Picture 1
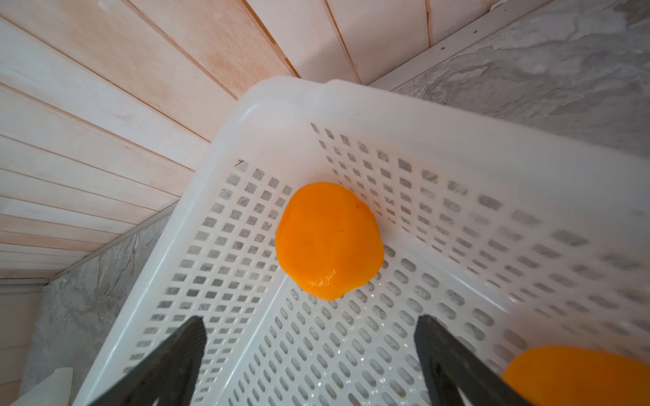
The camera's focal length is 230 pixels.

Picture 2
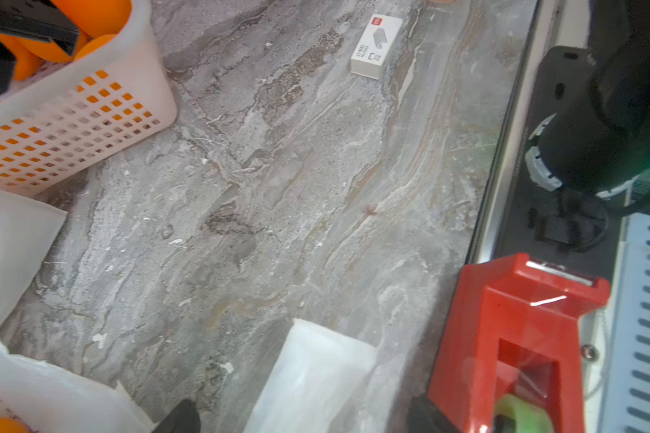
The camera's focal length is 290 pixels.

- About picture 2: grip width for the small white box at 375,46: 3 centimetres
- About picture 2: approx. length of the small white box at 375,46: 6 centimetres
